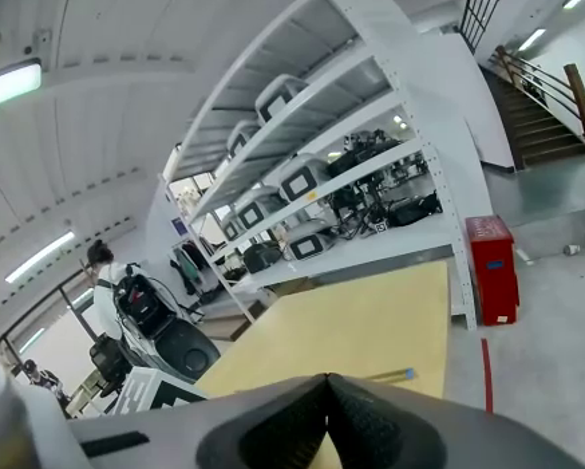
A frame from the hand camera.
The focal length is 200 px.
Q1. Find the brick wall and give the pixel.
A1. brick wall not found

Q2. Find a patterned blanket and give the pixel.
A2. no patterned blanket in view

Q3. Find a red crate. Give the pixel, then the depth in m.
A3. x=493, y=265, 0.627 metres

